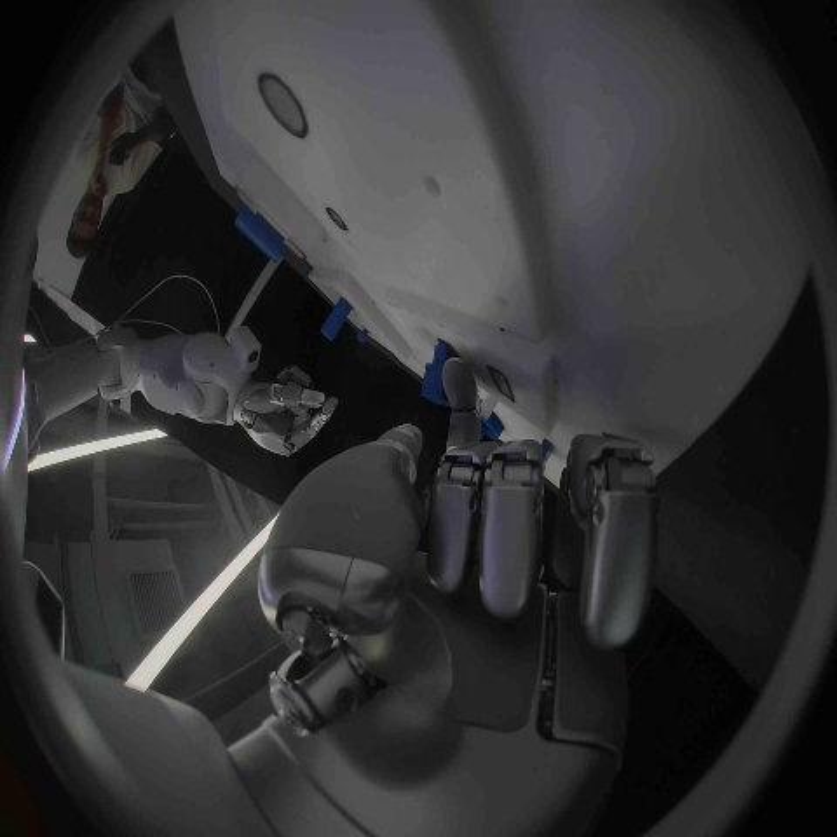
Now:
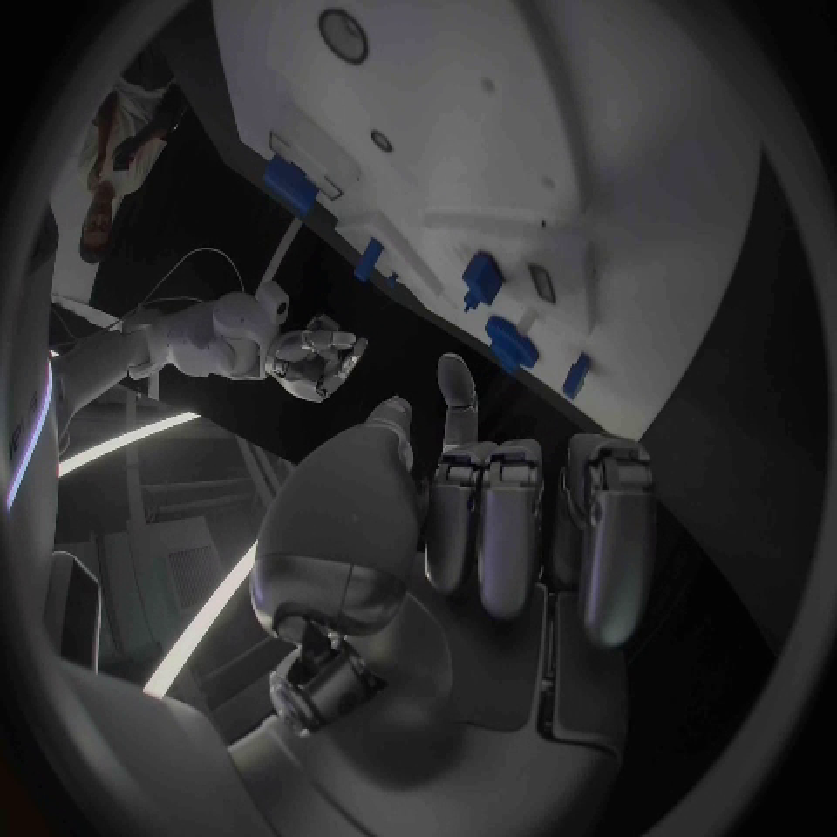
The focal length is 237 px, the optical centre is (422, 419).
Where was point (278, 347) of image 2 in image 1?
[246, 397]
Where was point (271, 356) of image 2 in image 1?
[239, 405]
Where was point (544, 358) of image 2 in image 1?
[510, 433]
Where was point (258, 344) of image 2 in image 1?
[227, 391]
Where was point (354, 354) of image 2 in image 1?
[324, 413]
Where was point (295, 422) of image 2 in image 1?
[266, 455]
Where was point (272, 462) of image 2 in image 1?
[242, 493]
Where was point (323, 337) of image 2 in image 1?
[292, 392]
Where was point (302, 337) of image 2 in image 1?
[271, 391]
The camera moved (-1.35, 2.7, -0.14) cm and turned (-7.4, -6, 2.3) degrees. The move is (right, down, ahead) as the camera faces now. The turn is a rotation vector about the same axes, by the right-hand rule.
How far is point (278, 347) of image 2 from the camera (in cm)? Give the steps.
In image 1: (246, 397)
Lens distortion: too large to triangulate
Estimated depth ≈ 30.7 cm
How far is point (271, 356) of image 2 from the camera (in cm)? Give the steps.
In image 1: (239, 405)
Lens distortion: too large to triangulate
Estimated depth ≈ 31.0 cm
